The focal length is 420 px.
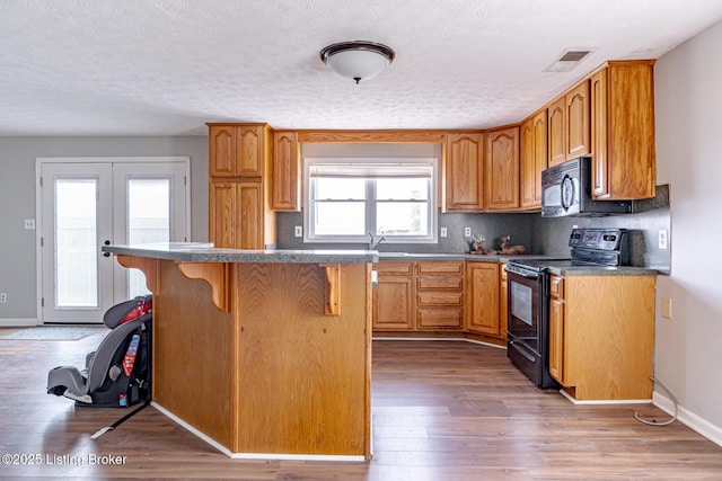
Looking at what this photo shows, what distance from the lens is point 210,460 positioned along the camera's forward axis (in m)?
2.00

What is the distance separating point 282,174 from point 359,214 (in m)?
0.99

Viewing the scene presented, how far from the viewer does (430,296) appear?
4305 mm

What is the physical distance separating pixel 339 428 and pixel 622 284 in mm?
1995

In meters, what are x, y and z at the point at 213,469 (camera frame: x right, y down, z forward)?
(-0.67, 1.05, 1.93)

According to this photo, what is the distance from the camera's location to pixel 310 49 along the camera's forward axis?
8.27 feet

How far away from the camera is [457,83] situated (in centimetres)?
312

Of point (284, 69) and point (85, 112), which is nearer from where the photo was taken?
point (284, 69)

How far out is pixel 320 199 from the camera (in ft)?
15.9

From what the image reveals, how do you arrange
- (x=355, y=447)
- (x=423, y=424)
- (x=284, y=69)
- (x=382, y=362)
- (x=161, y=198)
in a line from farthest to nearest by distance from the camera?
(x=161, y=198) → (x=382, y=362) → (x=284, y=69) → (x=423, y=424) → (x=355, y=447)

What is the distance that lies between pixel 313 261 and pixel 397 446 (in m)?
1.10

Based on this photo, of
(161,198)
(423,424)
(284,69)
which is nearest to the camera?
(423,424)

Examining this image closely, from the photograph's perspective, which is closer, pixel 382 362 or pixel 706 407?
pixel 706 407

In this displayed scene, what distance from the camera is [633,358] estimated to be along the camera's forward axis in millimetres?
2705

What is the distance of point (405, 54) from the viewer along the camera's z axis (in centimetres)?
260

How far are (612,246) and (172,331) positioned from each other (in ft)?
9.70

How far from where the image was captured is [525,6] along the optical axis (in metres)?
2.05

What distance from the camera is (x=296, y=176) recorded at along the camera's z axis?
177 inches

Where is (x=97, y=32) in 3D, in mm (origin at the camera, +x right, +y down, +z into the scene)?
(-1447, -1147, 2322)

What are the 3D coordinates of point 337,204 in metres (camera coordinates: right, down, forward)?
(-0.27, -0.42, 4.88)

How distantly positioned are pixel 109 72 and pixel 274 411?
2.54 m

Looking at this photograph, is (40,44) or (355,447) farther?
(40,44)

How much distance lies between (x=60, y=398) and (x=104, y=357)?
2.07 ft
